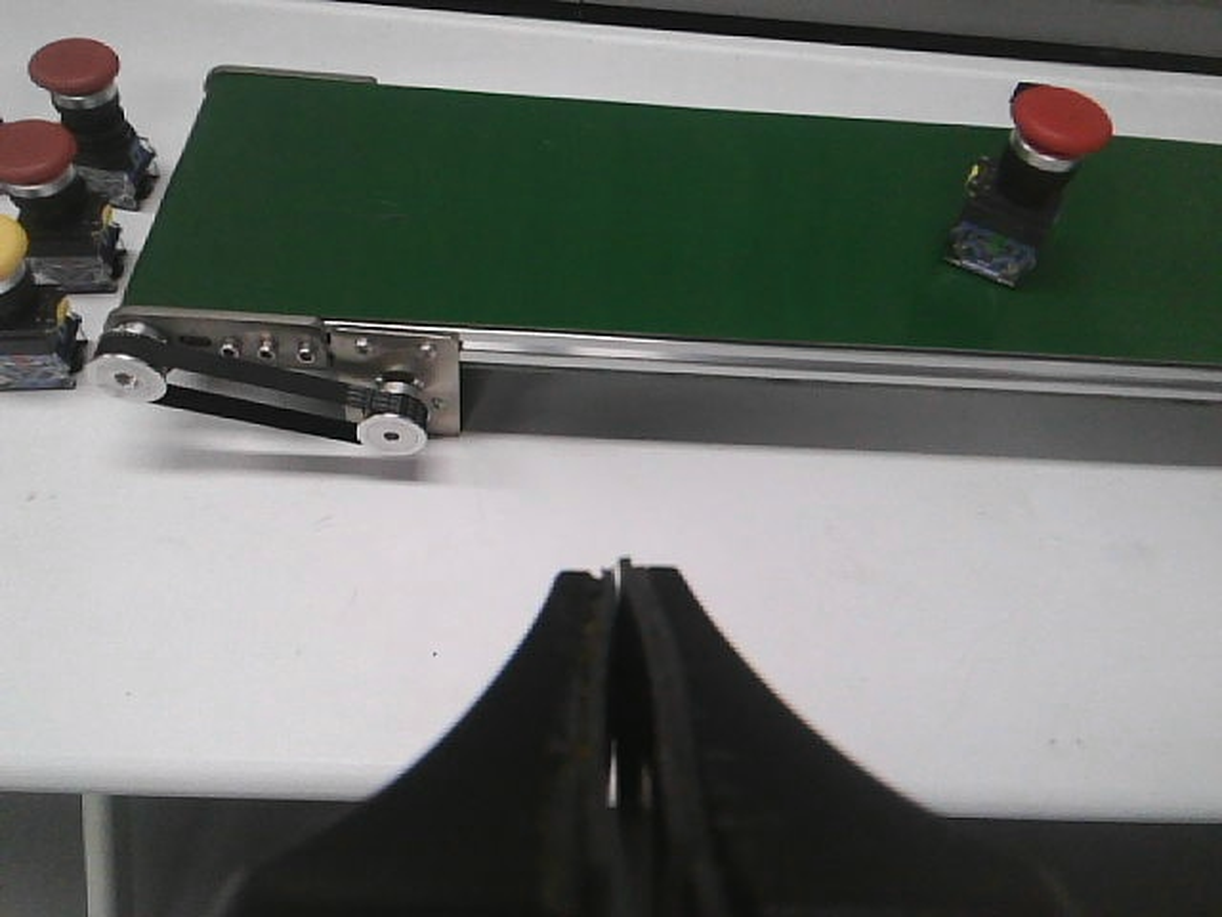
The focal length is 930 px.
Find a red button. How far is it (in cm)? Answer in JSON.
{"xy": [1066, 125], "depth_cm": 37.1}
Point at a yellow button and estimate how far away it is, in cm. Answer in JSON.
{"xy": [14, 243], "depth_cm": 36.4}
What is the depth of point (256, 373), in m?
0.356
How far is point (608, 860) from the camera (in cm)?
7.4
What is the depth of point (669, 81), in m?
0.588
